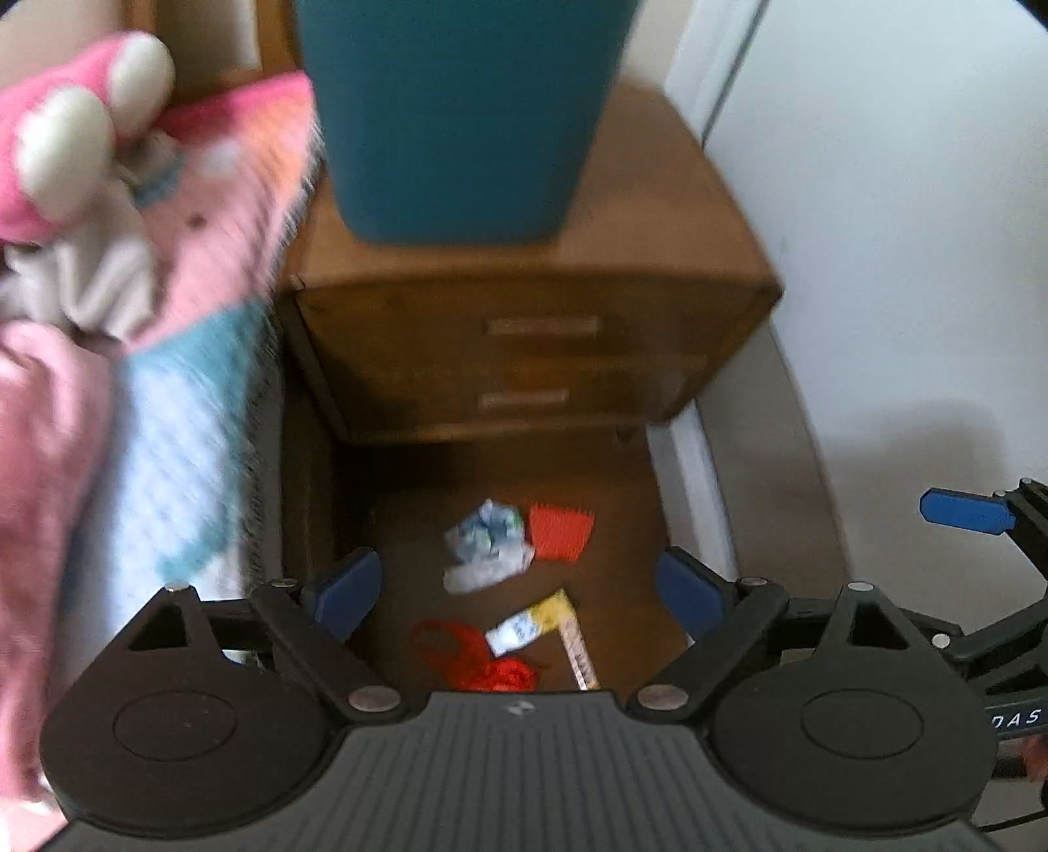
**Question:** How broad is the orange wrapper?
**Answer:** 11.0 centimeters.

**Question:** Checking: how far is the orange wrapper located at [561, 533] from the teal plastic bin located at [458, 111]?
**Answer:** 67.7 centimeters.

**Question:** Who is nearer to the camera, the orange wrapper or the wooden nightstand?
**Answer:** The wooden nightstand.

